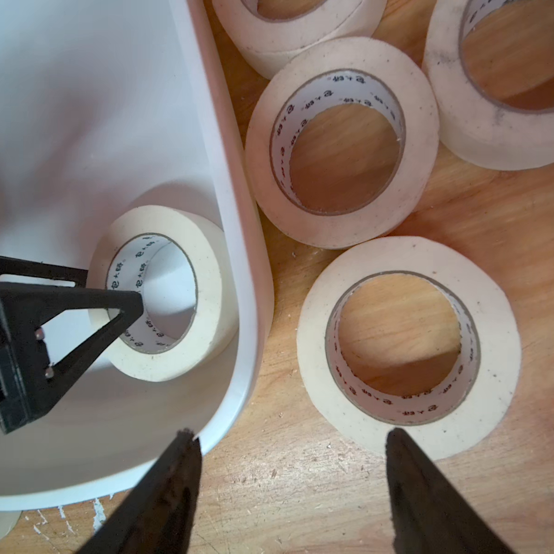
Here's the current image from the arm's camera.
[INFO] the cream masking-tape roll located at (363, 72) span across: 11 cm
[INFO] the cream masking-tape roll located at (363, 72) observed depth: 18 cm
